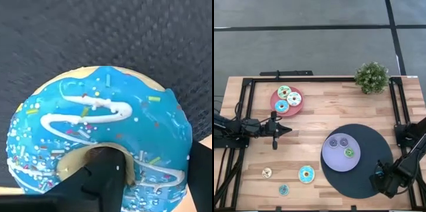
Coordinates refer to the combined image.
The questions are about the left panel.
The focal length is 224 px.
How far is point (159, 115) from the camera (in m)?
0.080
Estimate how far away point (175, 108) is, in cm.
8.4
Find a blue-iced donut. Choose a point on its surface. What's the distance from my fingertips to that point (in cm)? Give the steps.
Where the fingertips would meet: pixel (154, 145), depth ≈ 10.9 cm
Blue-iced donut: pixel (98, 134), depth ≈ 8.0 cm
Ahead = object depth - fingertip depth = 8.0 - 10.9 = -2.9 cm
Right of the fingertips ≈ -2.3 cm
Down from the fingertips ≈ -0.9 cm
Distance = √(ahead² + right² + down²) = √((-2.9)² + (-2.3)² + (-0.9)²) = 3.8 cm
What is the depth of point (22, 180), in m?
0.091
